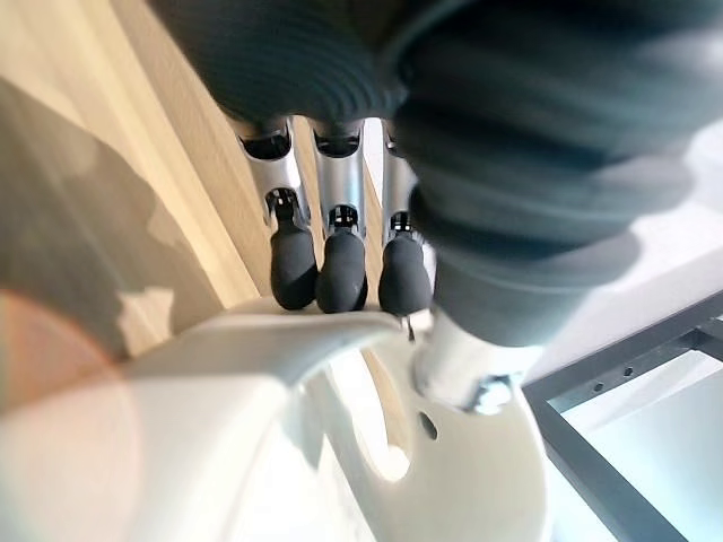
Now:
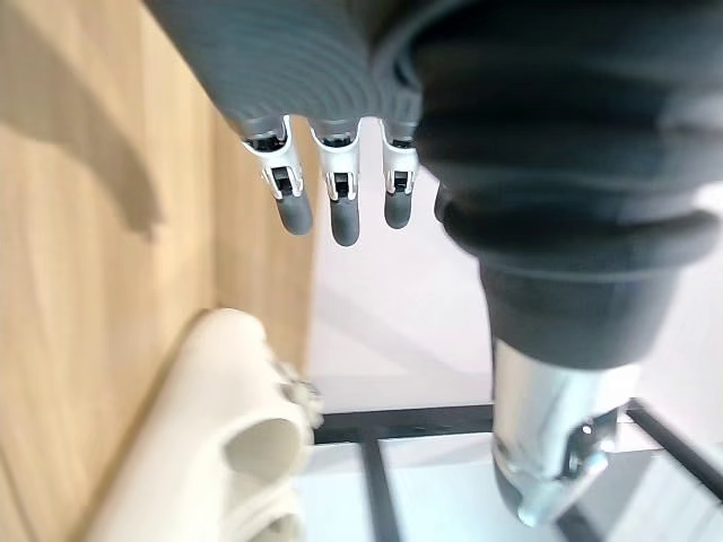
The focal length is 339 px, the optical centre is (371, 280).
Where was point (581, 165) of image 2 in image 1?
on the gripper
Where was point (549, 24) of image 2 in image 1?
on the gripper
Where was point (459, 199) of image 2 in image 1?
on the gripper
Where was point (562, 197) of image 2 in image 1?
on the gripper
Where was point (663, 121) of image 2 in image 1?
on the gripper
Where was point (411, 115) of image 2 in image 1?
moved
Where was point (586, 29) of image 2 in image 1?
on the gripper
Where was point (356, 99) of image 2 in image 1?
on the gripper
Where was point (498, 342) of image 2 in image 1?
on the gripper
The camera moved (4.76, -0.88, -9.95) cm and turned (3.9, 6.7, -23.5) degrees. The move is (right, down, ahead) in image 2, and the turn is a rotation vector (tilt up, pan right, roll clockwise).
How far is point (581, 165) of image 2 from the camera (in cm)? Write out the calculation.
Match in image 1: it moves with the camera, so can't triangulate
Depth ~ 4.9 cm
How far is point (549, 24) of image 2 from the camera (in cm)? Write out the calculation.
Match in image 1: it moves with the camera, so can't triangulate
Depth ~ 4.5 cm
